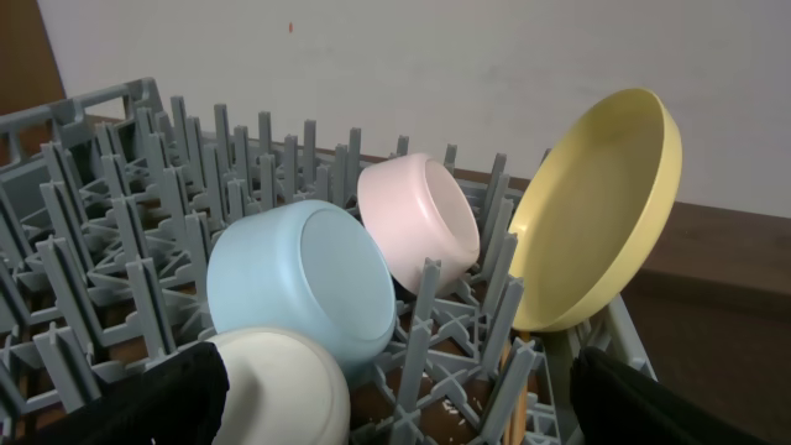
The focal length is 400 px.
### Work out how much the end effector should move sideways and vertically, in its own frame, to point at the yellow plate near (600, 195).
0.150m to the right, 0.041m down.

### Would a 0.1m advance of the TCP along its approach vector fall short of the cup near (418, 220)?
Yes.

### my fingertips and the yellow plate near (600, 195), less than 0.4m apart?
Yes.

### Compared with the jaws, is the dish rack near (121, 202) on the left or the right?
left

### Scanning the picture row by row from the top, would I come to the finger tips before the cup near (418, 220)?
No.

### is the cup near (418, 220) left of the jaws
No.

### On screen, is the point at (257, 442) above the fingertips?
No.

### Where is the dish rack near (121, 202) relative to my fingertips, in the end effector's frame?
0.184m to the left, 0.032m down, 0.173m forward.

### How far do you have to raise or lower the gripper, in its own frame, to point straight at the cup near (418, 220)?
0.047m down.

